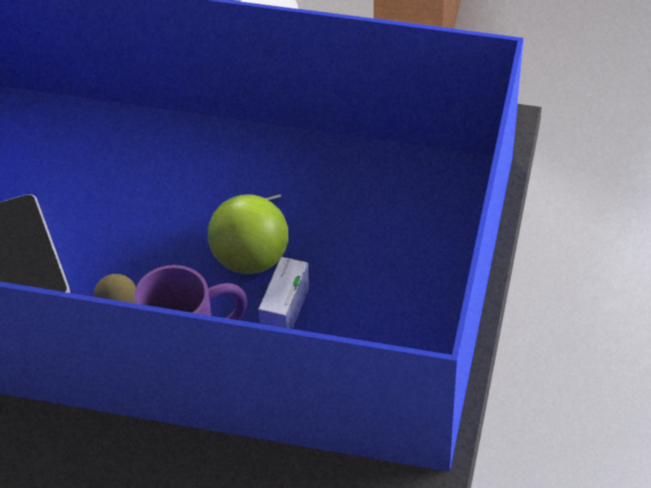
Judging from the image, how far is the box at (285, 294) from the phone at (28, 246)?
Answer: 0.28 m
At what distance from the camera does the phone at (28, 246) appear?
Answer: 1.61 m
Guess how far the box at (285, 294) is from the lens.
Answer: 1.52 m
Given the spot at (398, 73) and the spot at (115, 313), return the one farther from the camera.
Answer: the spot at (398, 73)
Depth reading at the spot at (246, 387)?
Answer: 1.41 m
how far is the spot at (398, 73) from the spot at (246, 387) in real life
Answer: 0.40 m
